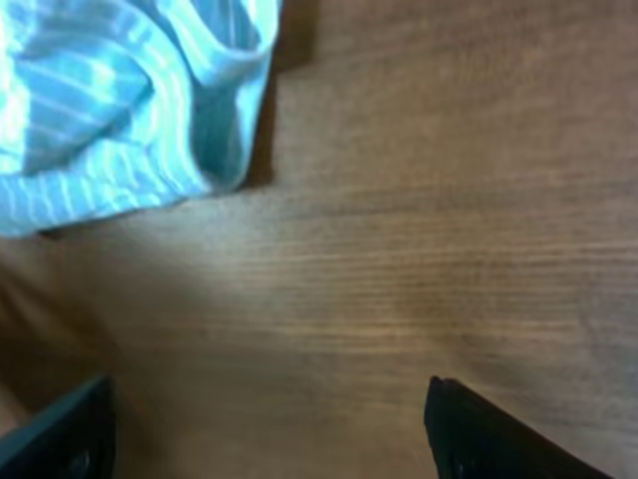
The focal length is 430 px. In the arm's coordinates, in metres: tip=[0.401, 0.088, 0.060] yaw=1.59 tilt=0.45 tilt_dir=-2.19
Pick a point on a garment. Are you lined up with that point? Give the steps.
Garment: at (60, 112)
Spot straight below the gripper: (352, 304)
Error right in the picture ≈ -0.115 m
Error up in the picture ≈ 0.070 m
Picture right, in the arm's axes = (cos(yaw), sin(yaw)) = (cos(1.59), sin(1.59)) = (-0.019, 1.000)
Picture up, in the arm's axes = (-sin(yaw), cos(yaw)) = (-1.000, -0.019)
Move = error right × picture right + error up × picture up = -0.115 × (-0.019, 1.000) + 0.070 × (-1.000, -0.019) = (-0.068, -0.116) m
New position = tip + move = (0.401, 0.088) + (-0.068, -0.116) = (0.333, -0.028) m
Distance to move = √((-0.068)² + (-0.116)²) = 0.134 m
Lined up (within 0.02 m)? 0.134 ≥ 0.02, so no
